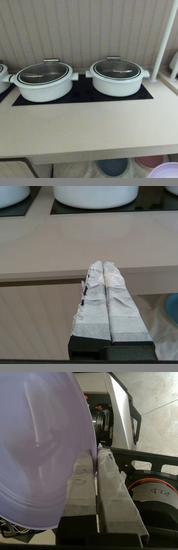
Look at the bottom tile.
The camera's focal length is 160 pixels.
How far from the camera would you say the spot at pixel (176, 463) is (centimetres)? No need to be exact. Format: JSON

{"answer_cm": 28}

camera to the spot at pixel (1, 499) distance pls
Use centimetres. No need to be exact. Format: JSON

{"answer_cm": 20}

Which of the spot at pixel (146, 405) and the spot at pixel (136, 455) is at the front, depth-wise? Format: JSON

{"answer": "spot at pixel (136, 455)"}

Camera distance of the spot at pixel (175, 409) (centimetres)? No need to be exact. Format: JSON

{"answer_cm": 94}

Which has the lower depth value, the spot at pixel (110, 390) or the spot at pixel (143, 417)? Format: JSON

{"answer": "spot at pixel (110, 390)"}

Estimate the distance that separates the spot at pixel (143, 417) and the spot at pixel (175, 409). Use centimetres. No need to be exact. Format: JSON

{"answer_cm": 18}

